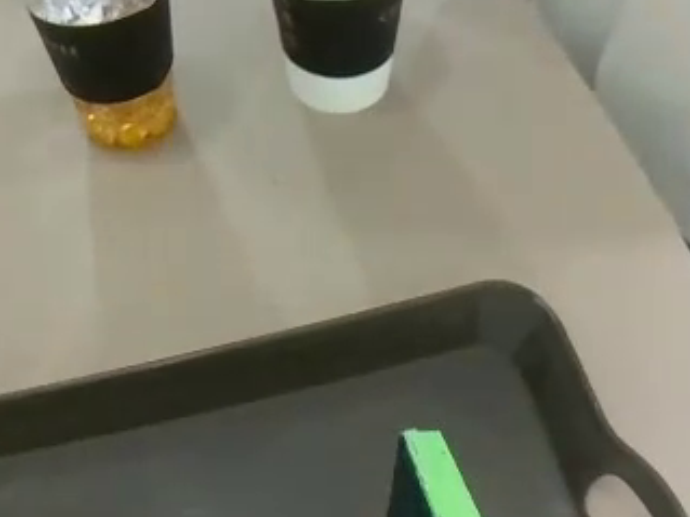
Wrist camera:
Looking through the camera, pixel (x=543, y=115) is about 45.8 cm away.
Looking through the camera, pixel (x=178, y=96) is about 46.5 cm away.
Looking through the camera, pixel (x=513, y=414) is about 35.2 cm away.
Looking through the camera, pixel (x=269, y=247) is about 40.4 cm away.
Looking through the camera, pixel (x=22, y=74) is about 47.9 cm away.
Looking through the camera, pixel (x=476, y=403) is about 35.5 cm away.
